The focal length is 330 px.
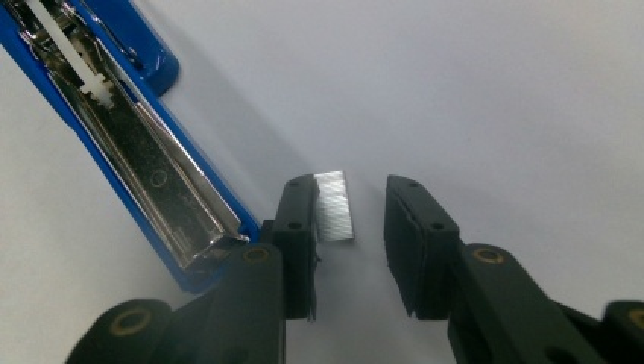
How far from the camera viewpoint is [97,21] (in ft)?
0.363

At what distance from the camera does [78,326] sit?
0.393ft

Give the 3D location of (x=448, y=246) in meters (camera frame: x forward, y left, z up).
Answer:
(0.070, -0.027, -0.014)

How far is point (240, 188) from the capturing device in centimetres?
12.6

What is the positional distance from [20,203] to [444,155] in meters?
0.168

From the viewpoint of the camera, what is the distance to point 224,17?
143 millimetres

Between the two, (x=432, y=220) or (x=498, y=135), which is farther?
(x=498, y=135)

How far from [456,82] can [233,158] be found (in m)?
0.091

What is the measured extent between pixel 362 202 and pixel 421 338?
0.050 meters

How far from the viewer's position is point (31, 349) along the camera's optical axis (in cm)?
12.0

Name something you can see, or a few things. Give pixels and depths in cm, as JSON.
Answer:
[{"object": "staple strip", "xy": [336, 205], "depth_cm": 11.8}, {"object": "opened stapler", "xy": [145, 164], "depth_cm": 9.2}]

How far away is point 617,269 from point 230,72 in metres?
0.158

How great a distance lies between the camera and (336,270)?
0.383 ft

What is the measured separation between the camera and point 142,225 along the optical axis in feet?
0.299

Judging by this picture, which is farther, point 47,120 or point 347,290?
point 47,120

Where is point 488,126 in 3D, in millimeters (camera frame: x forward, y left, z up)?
(123, -62, 20)

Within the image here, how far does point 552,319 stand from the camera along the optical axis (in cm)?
5.0

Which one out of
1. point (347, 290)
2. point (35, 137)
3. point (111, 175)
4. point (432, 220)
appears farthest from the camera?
point (35, 137)
